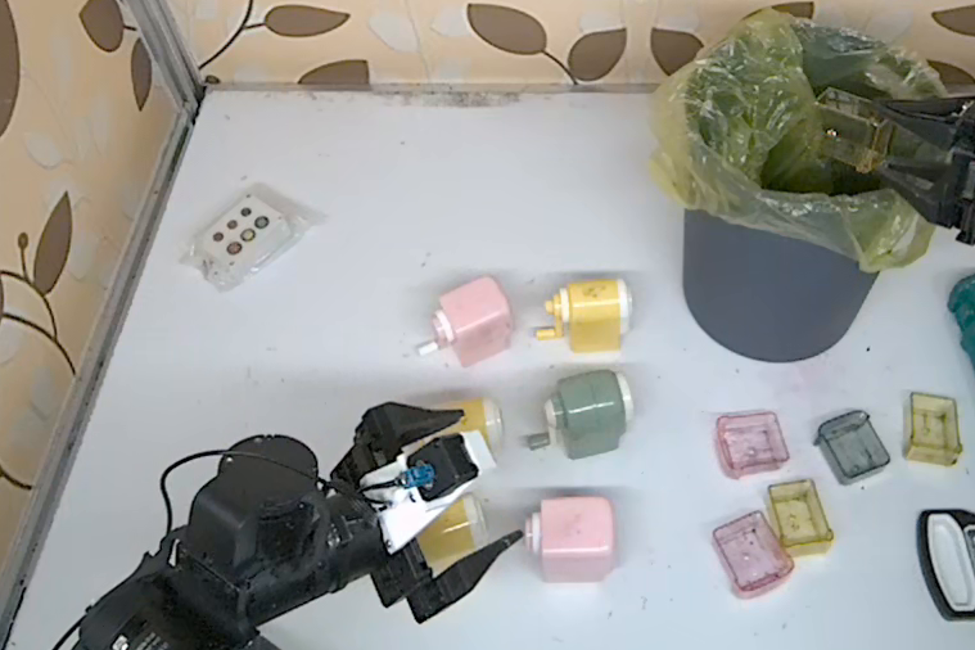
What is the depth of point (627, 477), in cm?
91.5
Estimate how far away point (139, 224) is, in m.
1.159
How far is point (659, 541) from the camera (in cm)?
87.1
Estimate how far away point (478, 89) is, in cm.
122.9
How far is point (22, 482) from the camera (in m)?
0.927
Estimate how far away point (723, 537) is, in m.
0.859
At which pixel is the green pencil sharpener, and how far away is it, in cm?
(587, 411), 86.6 cm
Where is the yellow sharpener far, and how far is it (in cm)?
(588, 316), 94.4 cm
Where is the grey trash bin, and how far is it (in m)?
(755, 303), 1.002 m
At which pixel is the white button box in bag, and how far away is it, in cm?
(252, 226), 105.1 cm
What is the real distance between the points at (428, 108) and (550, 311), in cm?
39.0
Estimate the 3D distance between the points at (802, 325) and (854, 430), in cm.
12.2
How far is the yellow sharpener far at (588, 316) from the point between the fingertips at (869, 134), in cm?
34.1
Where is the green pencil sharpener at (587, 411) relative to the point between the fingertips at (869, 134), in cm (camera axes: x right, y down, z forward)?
-22.2, 24.8, 11.8
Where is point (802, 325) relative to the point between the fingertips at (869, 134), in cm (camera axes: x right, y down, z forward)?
0.6, 18.9, 25.3
